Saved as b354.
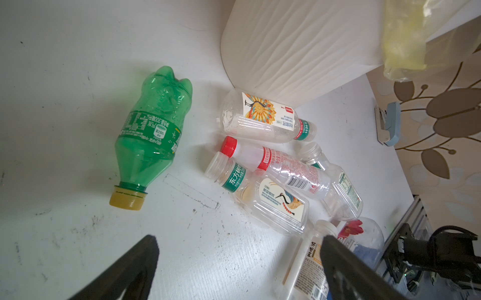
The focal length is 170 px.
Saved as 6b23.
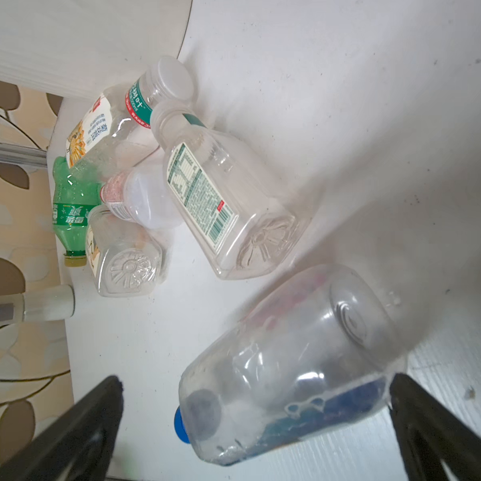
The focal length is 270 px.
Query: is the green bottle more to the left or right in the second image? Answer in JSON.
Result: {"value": "left"}
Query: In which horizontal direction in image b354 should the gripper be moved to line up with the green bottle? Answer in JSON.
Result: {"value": "left"}
